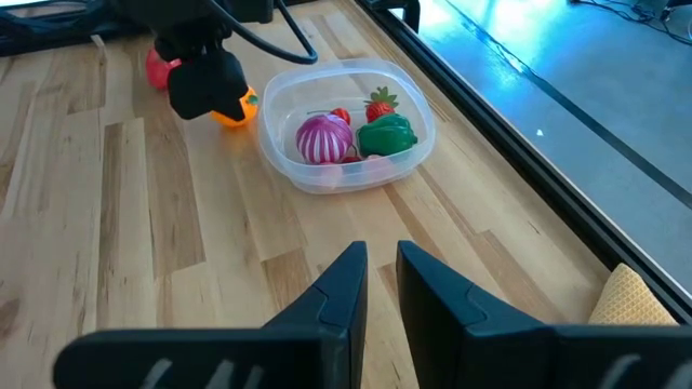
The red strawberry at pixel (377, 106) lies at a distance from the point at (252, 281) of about 22 cm.
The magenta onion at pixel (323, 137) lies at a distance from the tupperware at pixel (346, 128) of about 3 cm.
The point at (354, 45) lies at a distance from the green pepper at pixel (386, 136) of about 25 cm.
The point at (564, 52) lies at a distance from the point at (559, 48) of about 6 cm.
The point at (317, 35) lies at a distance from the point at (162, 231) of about 38 cm.
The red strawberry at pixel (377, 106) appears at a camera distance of 38 cm.
